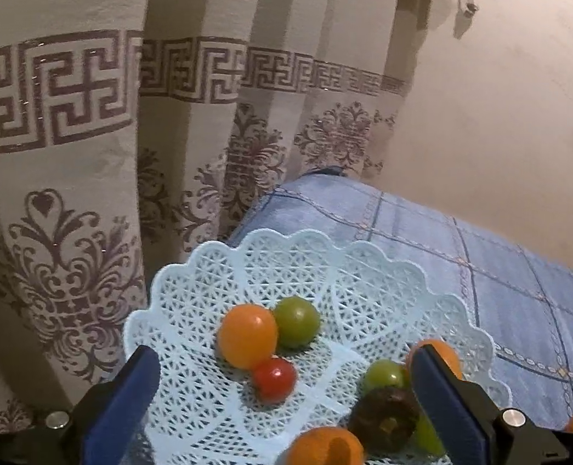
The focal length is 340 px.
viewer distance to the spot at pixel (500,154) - 94.2 centimeters
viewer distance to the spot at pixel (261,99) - 37.5 centimeters
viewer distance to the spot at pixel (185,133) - 23.5 centimeters
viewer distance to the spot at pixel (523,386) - 21.7 centimeters
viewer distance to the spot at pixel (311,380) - 20.3 centimeters
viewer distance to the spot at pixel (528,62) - 78.2 centimeters
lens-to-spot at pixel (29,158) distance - 11.6 centimeters
